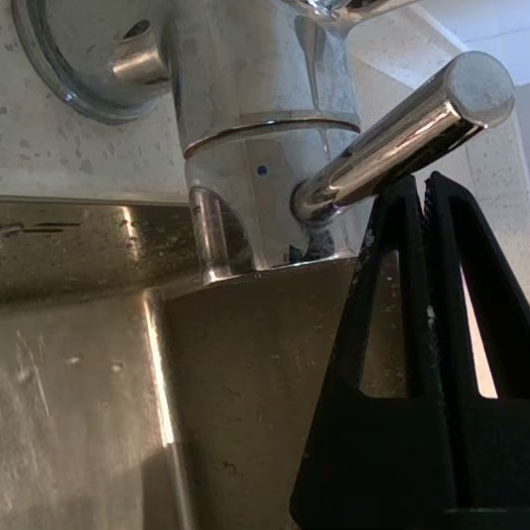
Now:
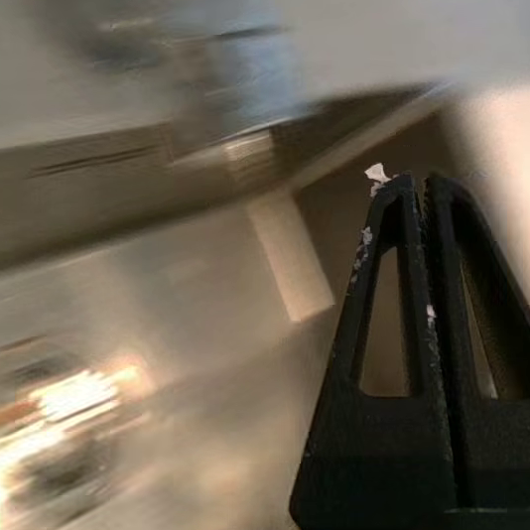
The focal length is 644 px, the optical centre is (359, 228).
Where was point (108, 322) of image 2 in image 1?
out of view
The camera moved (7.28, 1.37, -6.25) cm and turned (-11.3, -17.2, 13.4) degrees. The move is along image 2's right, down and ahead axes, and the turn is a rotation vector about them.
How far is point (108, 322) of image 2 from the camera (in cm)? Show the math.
Same point in image 1: out of view, so can't triangulate
Depth by eye ≈ 47.2 cm
